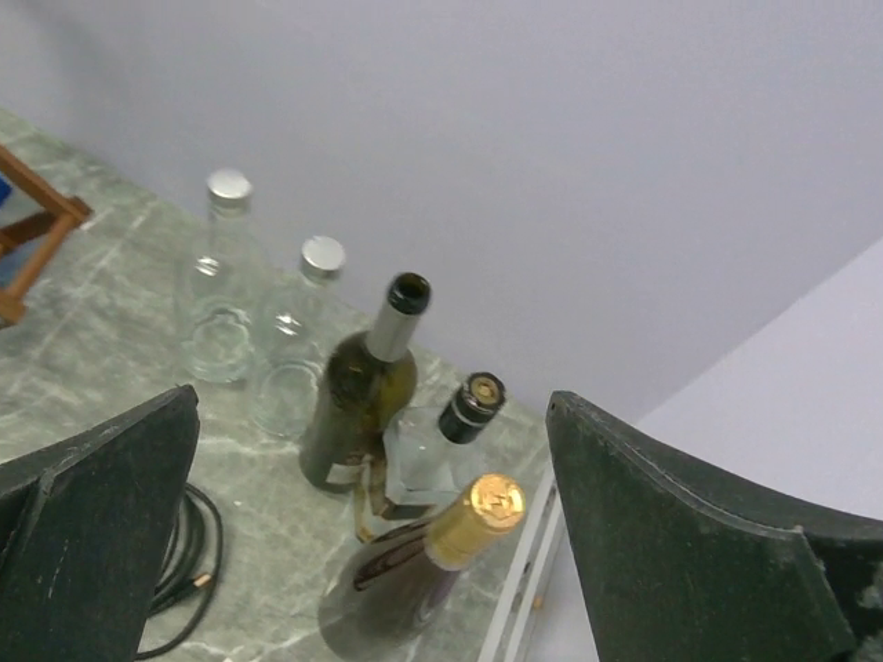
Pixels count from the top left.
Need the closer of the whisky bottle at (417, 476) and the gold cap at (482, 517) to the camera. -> the gold cap
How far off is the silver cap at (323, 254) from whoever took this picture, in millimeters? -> about 455 millimeters
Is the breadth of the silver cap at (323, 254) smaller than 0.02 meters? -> no
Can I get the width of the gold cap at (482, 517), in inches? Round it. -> about 1 inch
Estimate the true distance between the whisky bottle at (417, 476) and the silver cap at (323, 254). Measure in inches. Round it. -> about 7 inches
